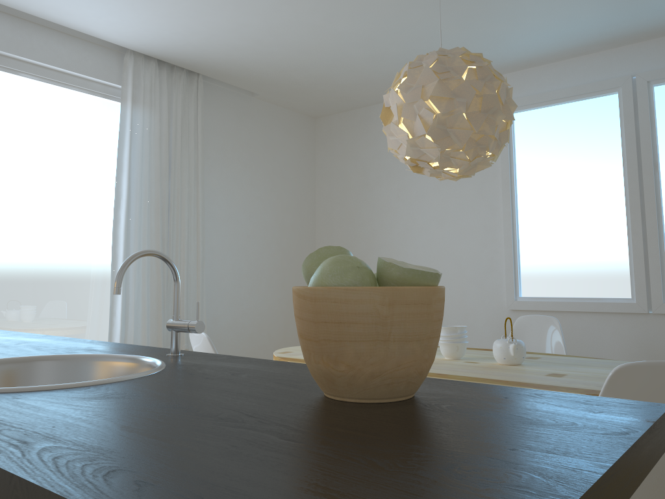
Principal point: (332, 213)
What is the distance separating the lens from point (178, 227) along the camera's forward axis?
4.19 meters

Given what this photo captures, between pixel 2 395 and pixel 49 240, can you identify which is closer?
pixel 2 395

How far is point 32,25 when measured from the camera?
3.55 meters

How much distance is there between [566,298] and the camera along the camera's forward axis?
3993mm

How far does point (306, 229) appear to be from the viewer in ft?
17.7

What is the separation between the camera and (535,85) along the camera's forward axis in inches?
169

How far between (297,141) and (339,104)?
54 cm

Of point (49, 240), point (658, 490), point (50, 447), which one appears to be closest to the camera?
point (50, 447)

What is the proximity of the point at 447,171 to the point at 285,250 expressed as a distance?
2.72 m

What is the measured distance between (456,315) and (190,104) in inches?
104

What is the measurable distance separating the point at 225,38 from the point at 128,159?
1045mm

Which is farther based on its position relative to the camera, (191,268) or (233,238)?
(233,238)

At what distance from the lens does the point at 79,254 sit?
3764 mm

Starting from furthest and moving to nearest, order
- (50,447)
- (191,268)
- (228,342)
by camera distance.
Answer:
(228,342) > (191,268) > (50,447)

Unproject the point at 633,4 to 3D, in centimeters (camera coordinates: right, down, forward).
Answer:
(176, -122, 336)

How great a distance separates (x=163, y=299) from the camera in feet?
13.1

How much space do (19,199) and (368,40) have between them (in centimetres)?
242

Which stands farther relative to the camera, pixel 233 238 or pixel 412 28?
pixel 233 238

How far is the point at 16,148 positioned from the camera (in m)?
3.51

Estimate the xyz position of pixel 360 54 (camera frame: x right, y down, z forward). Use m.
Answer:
(0.20, -1.12, 4.07)

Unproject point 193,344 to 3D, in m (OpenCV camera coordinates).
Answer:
(-0.59, 0.56, 2.46)

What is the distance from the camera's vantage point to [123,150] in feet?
12.9

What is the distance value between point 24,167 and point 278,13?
182cm
